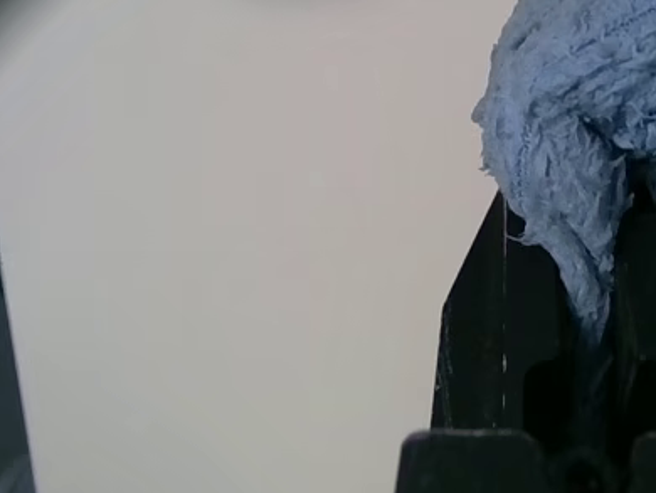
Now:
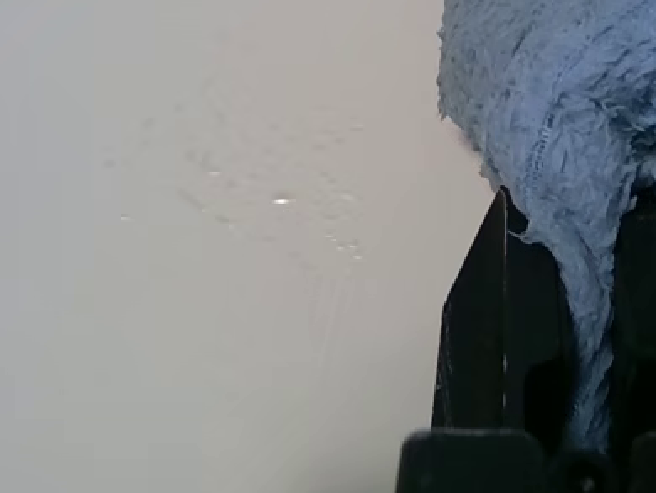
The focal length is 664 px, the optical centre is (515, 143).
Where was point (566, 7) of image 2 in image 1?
moved
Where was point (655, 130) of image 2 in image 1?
moved
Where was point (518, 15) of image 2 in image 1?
moved
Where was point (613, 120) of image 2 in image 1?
moved
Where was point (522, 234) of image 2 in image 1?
on the gripper
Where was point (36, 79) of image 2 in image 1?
out of view
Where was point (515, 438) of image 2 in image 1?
on the gripper
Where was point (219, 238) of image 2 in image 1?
out of view
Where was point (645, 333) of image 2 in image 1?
on the gripper
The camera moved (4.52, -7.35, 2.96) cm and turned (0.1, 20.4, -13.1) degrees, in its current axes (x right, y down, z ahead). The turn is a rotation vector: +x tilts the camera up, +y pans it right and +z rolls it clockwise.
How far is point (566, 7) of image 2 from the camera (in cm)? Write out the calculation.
In image 1: it moved, so can't triangulate
Estimated depth ≈ 10.4 cm
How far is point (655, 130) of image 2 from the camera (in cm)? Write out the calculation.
In image 1: it moved, so can't triangulate
Estimated depth ≈ 9.8 cm
